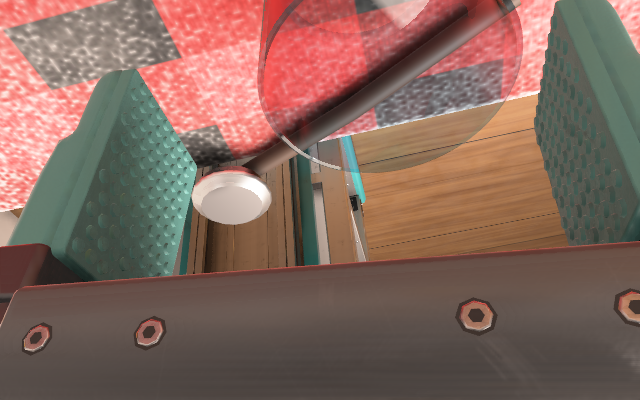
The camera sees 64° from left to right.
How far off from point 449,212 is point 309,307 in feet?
5.196

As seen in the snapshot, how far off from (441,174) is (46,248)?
4.660ft

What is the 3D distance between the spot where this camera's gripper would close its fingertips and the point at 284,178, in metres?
0.691

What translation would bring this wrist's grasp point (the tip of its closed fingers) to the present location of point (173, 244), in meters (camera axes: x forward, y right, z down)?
(0.004, -0.044, 0.037)

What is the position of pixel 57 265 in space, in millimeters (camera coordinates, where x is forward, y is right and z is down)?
(94, -49, 12)

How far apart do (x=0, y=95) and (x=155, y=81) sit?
83 mm

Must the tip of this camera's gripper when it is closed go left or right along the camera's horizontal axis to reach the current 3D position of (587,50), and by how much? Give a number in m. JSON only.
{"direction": "right", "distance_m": 0.044}

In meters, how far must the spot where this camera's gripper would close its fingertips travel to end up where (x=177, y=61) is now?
0.165

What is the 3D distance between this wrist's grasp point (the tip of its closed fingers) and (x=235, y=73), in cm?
15.9

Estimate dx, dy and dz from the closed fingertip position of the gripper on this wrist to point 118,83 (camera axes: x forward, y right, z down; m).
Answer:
(-0.009, -0.054, -0.002)

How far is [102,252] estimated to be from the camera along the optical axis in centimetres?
10.3

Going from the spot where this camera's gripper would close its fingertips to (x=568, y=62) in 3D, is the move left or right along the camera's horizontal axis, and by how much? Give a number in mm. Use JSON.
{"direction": "right", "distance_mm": 43}

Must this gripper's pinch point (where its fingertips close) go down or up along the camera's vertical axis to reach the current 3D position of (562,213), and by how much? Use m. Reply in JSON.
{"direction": "down", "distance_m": 0.029}

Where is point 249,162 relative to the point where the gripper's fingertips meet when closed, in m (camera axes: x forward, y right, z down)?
(0.190, -0.050, 0.002)

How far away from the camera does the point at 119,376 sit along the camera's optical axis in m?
0.067

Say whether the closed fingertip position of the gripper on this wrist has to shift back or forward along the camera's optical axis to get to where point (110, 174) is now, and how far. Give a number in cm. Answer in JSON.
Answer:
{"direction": "back", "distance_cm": 2.0}

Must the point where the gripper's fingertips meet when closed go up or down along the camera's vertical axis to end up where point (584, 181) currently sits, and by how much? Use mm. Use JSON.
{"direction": "down", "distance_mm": 22}

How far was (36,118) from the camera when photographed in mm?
286

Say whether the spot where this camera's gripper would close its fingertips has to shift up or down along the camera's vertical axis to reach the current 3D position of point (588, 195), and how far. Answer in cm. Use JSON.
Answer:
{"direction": "down", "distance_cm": 2.5}

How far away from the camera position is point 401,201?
5.033ft
